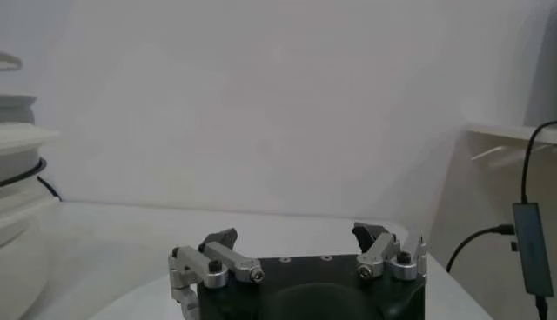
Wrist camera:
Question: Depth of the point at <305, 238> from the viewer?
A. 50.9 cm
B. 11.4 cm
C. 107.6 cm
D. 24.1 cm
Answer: A

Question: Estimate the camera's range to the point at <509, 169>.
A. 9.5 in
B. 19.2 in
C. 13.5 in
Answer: B

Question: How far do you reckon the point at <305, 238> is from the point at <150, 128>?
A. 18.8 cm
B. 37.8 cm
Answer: B

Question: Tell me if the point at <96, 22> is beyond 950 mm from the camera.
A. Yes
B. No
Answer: B

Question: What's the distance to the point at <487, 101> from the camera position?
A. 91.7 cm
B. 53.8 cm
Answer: B

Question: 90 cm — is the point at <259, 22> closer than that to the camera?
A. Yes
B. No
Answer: A

